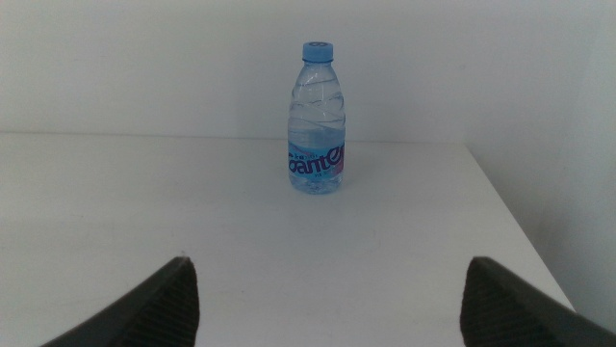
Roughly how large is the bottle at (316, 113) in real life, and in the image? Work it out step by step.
Physical size ≈ 16.9 cm
Edges: (316, 41), (316, 193)
Apparent size = 193 − 41 = 152 px
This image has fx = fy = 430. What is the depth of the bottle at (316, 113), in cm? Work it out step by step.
Depth = focal length × physical size ÷ apparent size = 430 × 16.9 ÷ 152 = 47.8 cm
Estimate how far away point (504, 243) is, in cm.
43.6
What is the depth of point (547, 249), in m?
0.676
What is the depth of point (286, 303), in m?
0.356
